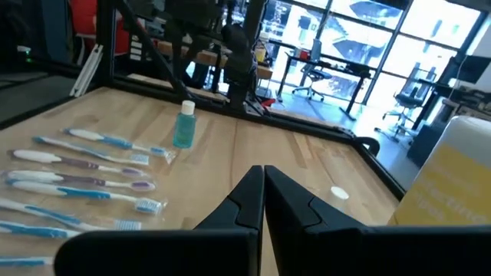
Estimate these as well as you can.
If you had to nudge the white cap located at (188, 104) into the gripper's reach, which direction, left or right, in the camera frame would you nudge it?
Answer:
right
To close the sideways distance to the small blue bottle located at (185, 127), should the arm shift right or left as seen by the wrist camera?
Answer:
left
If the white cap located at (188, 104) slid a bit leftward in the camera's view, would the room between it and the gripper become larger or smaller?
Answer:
larger
